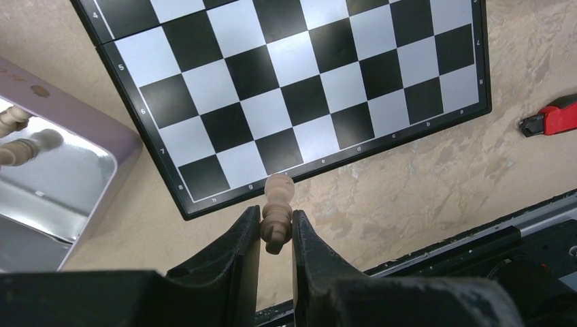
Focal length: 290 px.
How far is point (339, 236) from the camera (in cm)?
29.3
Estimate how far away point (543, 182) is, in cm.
31.2
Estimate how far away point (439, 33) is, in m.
0.23
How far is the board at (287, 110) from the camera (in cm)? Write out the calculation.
Real span ≈ 29.4 cm
Endpoints: (128, 110), (490, 110)
Span in the image = 490 - 128 = 362 px
Distance from the camera = focal length * real span / span in the image = 290 * 29.4 / 362 = 23.6 cm
